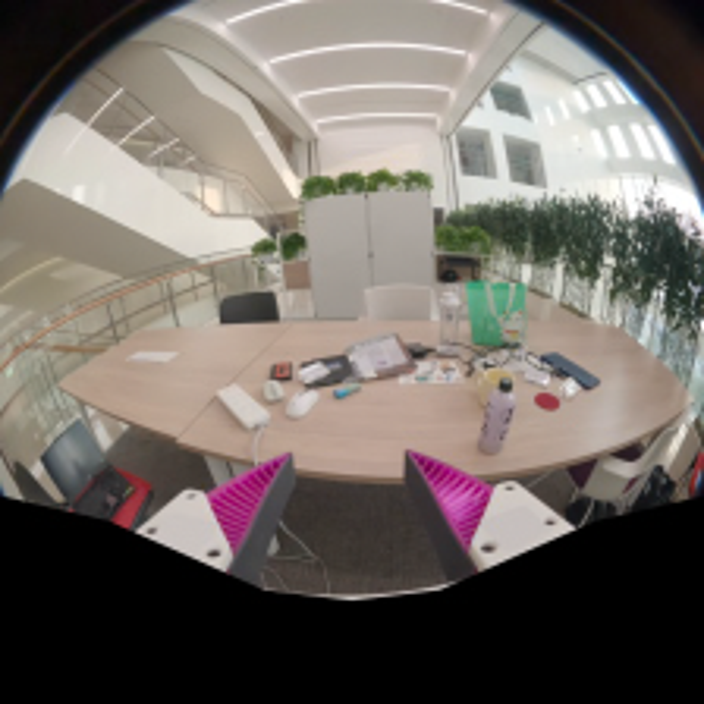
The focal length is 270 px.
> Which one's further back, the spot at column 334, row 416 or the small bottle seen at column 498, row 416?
spot at column 334, row 416
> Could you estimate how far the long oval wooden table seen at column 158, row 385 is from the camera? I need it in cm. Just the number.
91
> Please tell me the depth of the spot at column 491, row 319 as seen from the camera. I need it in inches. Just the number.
39
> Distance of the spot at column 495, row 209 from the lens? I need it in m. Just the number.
3.89
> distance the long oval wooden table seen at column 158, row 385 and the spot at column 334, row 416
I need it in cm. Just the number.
78
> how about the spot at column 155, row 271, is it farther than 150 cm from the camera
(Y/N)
Y.
